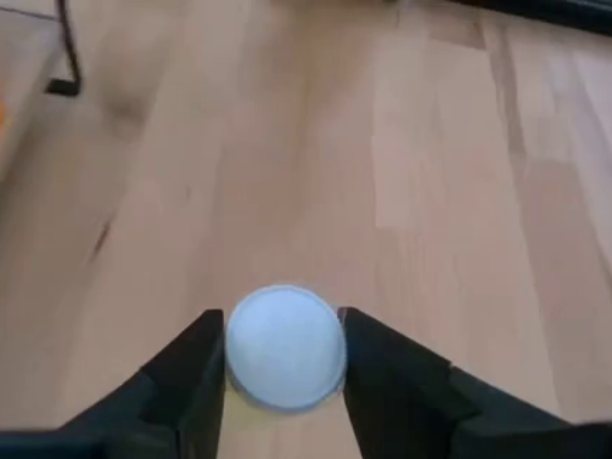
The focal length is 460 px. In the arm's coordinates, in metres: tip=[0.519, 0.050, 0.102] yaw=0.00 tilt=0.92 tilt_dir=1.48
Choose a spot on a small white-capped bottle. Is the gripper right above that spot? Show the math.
Small white-capped bottle: pixel (285, 347)
Going straight down, the gripper lands at: (292, 329)
Offset right in the image ≈ -0.004 m
Offset up in the image ≈ -0.009 m
Image right, in the arm's axes = (cos(yaw), sin(yaw)) = (cos(0.00), sin(0.00)) = (1.000, 0.000)
Image up, in the arm's axes = (-sin(yaw), cos(yaw)) = (0.000, 1.000)
Move = offset right · image right + offset up · image up = -0.004 · (1.000, 0.000) + (-0.009) · (0.000, 1.000) = (-0.004, -0.009) m
New position = tip + move = (0.519, 0.050) + (-0.004, -0.009) = (0.515, 0.041) m
Length of the move = √((-0.004)² + (-0.009)²) = 0.010 m
Lined up (within 0.02 m)? 0.010 < 0.02, so yes
